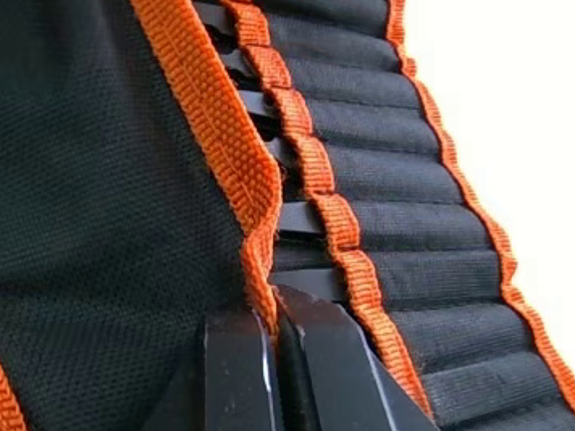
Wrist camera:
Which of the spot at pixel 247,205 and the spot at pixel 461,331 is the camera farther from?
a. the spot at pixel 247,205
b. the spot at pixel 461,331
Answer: b
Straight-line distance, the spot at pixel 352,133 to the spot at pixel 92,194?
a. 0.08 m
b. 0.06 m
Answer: a
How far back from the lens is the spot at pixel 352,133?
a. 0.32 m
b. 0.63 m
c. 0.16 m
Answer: c
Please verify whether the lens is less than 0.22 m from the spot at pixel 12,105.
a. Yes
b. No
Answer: a
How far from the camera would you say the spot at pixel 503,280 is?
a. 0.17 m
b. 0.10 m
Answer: a
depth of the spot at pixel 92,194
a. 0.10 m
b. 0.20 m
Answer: a
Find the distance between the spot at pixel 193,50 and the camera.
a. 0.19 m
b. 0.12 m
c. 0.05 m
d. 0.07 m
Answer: b
